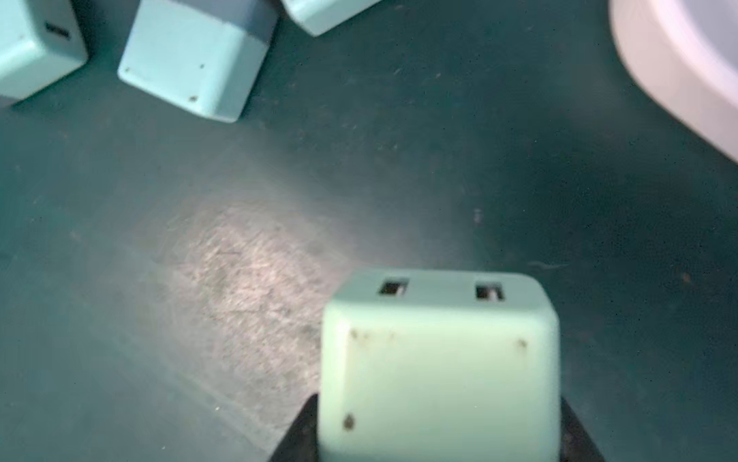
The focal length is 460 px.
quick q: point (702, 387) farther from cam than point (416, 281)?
yes

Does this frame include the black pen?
no

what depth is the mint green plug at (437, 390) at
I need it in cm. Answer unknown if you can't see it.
7.4

